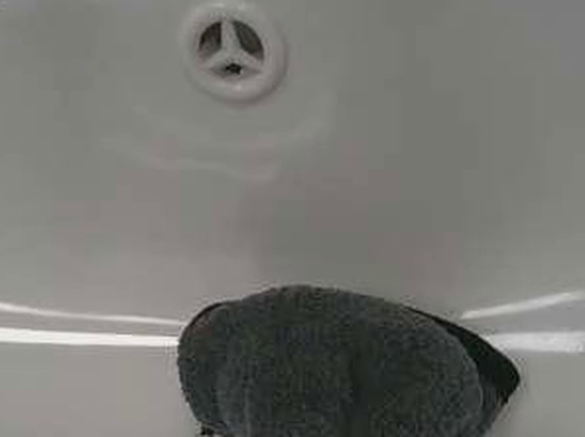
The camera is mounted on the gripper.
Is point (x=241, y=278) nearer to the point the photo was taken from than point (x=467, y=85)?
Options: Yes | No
No

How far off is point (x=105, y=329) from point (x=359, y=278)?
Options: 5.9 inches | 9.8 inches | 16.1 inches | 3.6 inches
3.6 inches

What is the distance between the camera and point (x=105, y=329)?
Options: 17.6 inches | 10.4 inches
10.4 inches

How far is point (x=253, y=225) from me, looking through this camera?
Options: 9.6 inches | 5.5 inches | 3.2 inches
9.6 inches

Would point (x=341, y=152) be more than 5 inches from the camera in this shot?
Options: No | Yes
Yes

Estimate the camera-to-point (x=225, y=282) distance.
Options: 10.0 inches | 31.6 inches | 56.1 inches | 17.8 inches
10.0 inches

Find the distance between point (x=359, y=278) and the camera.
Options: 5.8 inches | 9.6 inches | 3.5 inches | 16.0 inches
9.6 inches

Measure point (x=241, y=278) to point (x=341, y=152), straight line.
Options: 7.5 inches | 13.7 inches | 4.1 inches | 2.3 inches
2.3 inches

